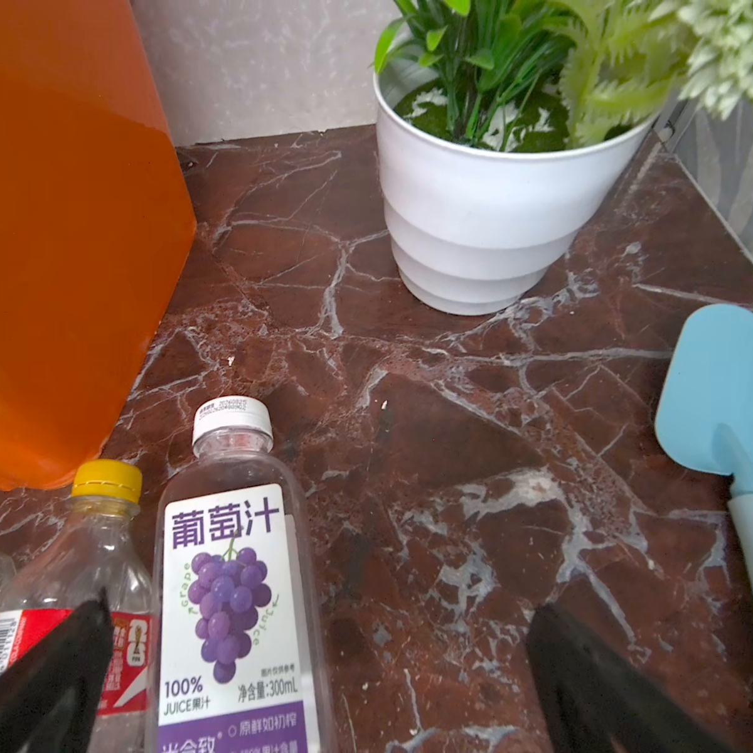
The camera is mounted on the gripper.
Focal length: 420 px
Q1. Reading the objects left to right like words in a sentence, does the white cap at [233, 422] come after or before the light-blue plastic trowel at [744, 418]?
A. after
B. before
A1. B

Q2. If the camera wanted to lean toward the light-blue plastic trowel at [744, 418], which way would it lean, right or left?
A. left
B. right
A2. B

